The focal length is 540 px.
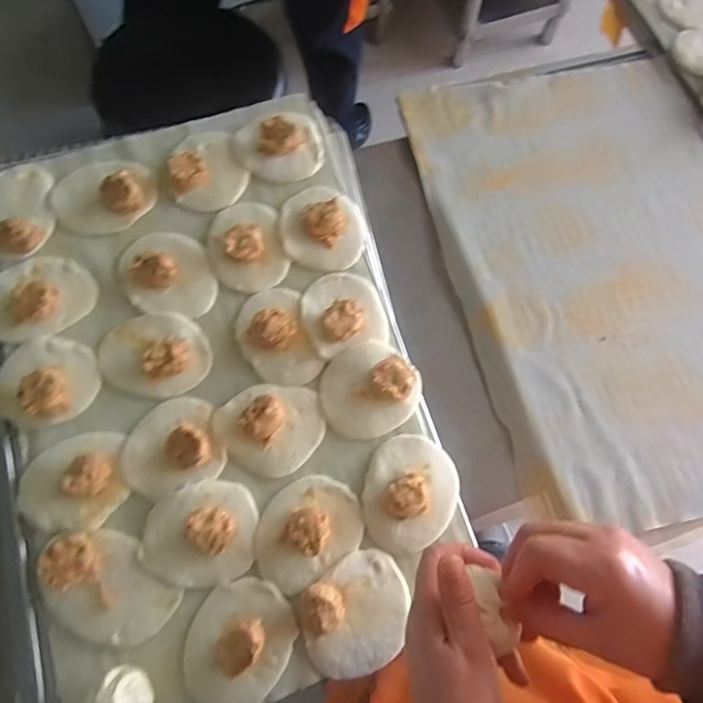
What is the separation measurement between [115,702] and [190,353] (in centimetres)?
29.6

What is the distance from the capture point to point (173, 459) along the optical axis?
50.7cm

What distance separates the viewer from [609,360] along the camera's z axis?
614mm

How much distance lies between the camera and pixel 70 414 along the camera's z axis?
1.767 ft

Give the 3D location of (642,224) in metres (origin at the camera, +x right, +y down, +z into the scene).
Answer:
(0.368, -0.161, 0.665)

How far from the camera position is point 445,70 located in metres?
1.730

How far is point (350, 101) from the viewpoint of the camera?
4.390 feet

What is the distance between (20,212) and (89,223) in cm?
8.1

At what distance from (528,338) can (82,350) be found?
18.80 inches

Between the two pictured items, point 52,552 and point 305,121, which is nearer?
point 52,552

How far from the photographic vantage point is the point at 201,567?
50.1 centimetres

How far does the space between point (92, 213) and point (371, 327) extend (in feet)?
1.072

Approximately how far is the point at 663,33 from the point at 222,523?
0.878 m

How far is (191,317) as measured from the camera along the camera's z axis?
573mm

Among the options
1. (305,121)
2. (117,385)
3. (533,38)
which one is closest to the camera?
(117,385)

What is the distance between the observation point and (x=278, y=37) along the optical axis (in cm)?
143.4

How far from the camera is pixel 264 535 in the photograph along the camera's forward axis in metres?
0.512

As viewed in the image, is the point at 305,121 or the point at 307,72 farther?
the point at 307,72

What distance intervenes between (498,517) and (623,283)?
1.039 ft

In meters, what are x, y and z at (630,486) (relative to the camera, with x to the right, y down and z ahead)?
(0.298, 0.144, 0.574)

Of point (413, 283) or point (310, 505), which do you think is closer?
point (310, 505)

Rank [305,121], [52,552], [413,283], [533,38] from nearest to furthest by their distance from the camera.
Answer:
[52,552] → [305,121] → [413,283] → [533,38]

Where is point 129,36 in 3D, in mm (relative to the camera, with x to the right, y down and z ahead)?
(-370, -525, 894)
